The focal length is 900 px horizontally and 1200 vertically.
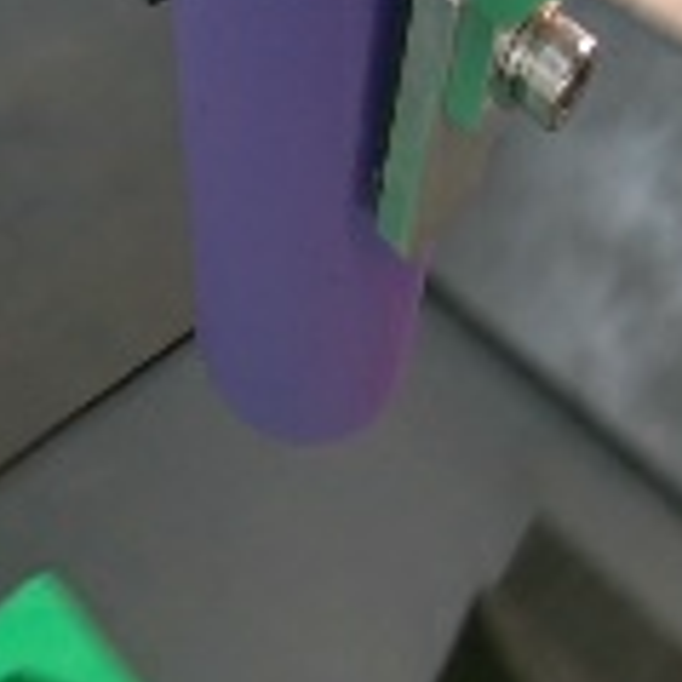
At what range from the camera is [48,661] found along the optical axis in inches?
13.60

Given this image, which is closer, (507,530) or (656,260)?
(507,530)

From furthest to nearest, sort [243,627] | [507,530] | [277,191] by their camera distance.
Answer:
[507,530] > [243,627] > [277,191]

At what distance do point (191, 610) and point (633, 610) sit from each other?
0.727ft

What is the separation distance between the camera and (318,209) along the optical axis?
0.137 meters

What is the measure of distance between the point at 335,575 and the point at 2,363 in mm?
190

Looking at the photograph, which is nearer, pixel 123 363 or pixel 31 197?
pixel 31 197

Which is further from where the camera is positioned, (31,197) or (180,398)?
(180,398)

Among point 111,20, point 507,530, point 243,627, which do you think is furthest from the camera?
point 507,530

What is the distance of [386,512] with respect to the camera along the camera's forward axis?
515 mm

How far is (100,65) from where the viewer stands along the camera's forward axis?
495 millimetres

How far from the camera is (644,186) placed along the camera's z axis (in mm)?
624

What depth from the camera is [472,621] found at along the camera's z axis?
1.331 feet

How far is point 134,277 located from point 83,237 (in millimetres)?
39

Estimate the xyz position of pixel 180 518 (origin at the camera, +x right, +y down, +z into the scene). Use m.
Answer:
(-0.084, 0.069, 0.468)

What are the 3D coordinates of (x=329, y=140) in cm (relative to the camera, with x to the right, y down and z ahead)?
(-0.2, -2.2, 12.8)

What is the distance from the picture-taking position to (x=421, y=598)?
0.486m

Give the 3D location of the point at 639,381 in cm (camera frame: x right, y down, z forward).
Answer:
(18.8, 1.8, 60.1)

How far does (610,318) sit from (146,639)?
0.347 m

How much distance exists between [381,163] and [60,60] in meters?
0.387

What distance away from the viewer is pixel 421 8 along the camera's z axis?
110mm

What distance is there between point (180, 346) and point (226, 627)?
14.9 centimetres

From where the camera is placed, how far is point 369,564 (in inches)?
19.25
